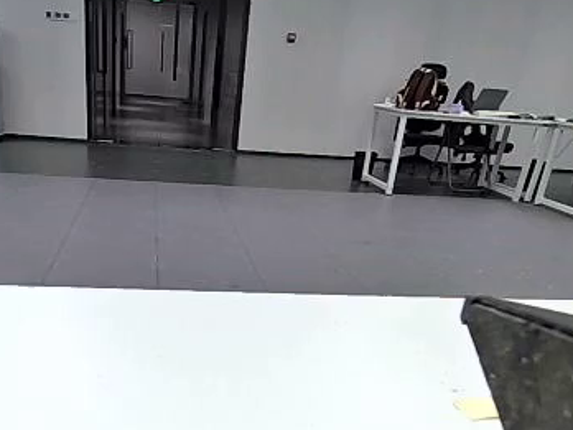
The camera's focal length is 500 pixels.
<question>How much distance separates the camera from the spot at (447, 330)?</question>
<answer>approximately 40 centimetres</answer>
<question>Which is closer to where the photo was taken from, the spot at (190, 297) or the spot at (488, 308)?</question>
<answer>the spot at (488, 308)</answer>
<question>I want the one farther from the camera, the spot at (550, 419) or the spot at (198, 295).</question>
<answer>the spot at (198, 295)</answer>
